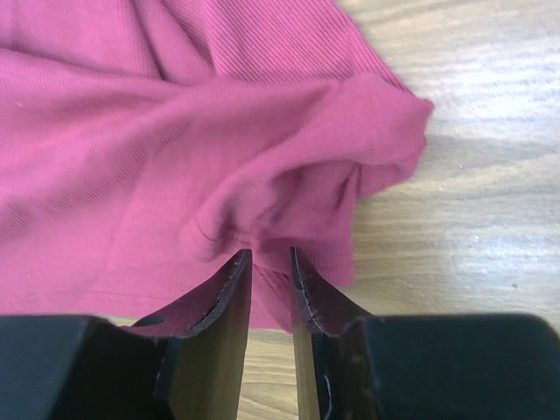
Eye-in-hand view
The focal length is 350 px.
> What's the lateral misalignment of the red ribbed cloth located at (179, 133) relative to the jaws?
Something like 3.8 cm to the left.
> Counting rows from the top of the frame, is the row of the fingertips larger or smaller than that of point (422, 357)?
The row number is smaller for the fingertips.
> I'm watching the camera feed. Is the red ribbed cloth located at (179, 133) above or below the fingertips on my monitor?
In the 2D image, the red ribbed cloth located at (179, 133) is above the fingertips.
